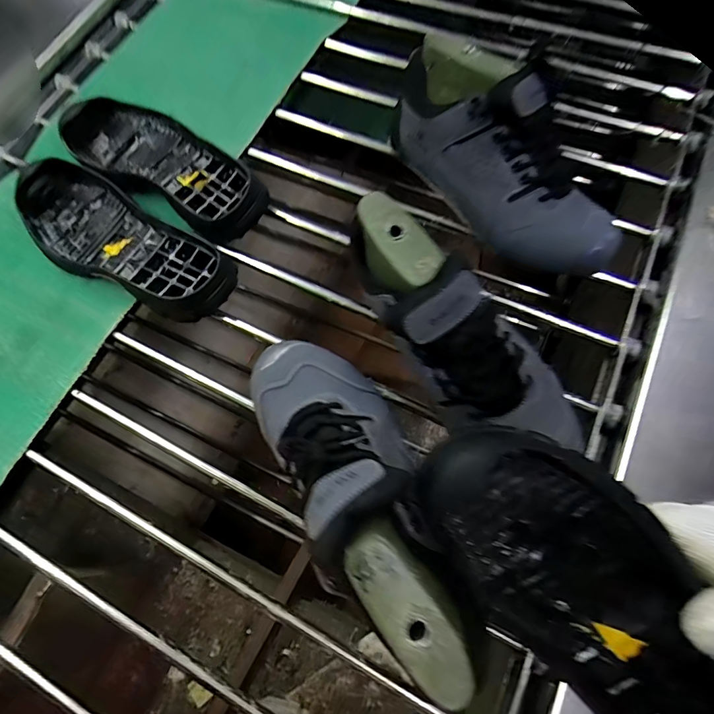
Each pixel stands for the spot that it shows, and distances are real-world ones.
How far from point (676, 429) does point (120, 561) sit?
0.654 meters

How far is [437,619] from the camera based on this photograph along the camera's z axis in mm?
240

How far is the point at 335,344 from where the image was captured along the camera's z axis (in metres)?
0.828

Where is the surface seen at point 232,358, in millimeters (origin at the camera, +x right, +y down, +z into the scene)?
(-234, 3, 779)

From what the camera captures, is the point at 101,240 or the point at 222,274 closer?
the point at 222,274

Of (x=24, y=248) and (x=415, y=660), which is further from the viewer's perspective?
(x=24, y=248)

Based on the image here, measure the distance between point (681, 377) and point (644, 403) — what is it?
43 mm

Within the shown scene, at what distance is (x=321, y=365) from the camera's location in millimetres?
351

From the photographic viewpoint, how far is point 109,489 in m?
0.634

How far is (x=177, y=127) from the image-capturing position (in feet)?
1.735

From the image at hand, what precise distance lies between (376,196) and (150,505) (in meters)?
0.575

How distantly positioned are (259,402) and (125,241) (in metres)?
0.280

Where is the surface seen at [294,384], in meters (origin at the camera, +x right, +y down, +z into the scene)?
(-0.052, 0.023, 0.342)

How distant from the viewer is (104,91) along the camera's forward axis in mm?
588

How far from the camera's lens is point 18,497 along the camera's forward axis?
0.630 metres

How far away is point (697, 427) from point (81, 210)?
0.677 meters

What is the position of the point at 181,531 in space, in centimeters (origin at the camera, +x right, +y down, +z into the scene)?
(-25.0, 24.8, 58.9)

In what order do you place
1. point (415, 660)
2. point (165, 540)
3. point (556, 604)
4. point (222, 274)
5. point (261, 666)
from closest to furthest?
point (415, 660) < point (556, 604) < point (165, 540) < point (222, 274) < point (261, 666)

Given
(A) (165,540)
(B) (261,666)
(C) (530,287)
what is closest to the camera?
(A) (165,540)

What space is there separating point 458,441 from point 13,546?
422 millimetres

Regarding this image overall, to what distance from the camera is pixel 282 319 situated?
824 mm

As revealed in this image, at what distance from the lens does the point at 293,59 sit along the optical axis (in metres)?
0.560

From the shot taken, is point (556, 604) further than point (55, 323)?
No
